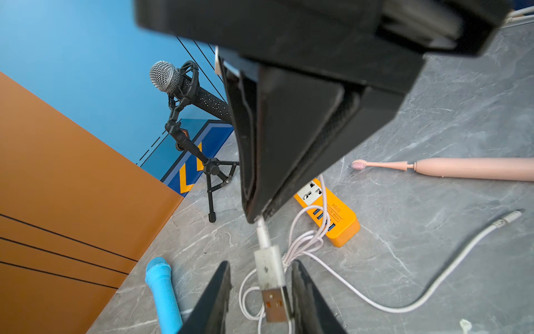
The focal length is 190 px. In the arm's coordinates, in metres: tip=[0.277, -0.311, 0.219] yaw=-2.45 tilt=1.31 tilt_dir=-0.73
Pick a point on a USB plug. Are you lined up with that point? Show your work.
USB plug: pixel (269, 278)
Spot straight below the gripper: (261, 269)
Offset right in the image ≈ 0.006 m
Offset up in the image ≈ -0.006 m
Image right, in the arm's axes = (cos(yaw), sin(yaw)) = (cos(-2.45), sin(-2.45)) = (-0.770, -0.638)
Image up, in the arm's axes = (-sin(yaw), cos(yaw)) = (0.638, -0.770)
Move = offset right × image right + offset up × image up = 0.006 × (-0.770, -0.638) + (-0.006) × (0.638, -0.770) = (-0.008, 0.001) m
New position = tip + move = (0.277, -0.311) + (-0.008, 0.001) = (0.269, -0.310) m
Length of the move = √((-0.008)² + 0.001²) = 0.008 m
Lined up (within 0.02 m)? 0.008 < 0.02, so yes
